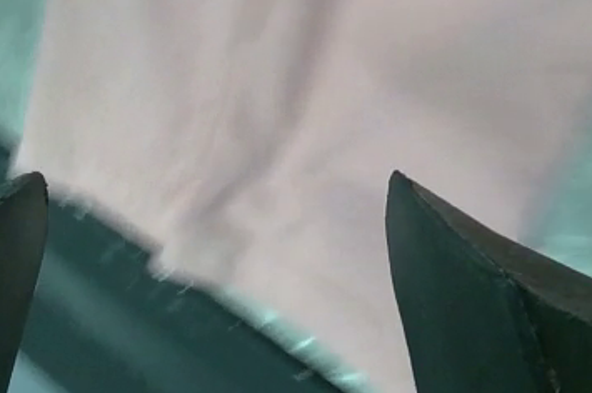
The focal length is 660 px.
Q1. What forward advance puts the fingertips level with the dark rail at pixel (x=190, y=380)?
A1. 21 mm

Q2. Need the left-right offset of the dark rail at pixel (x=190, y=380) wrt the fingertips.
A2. left: 17 mm

